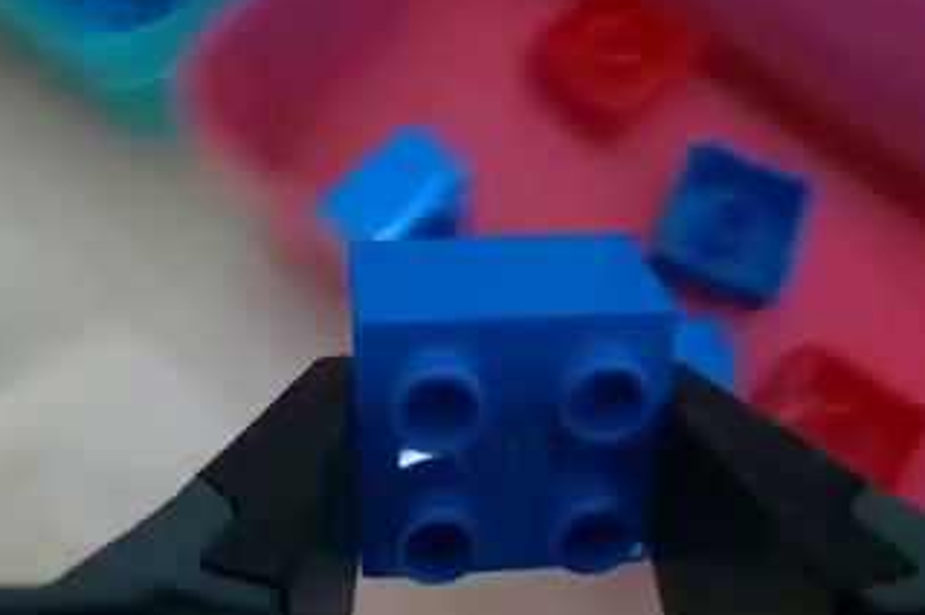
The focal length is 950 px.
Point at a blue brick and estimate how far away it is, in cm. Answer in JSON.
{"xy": [508, 326], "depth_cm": 8.8}
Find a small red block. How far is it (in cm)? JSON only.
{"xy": [824, 398], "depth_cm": 21.4}
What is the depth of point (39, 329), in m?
0.232
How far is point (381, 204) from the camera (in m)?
0.211
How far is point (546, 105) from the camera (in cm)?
25.5
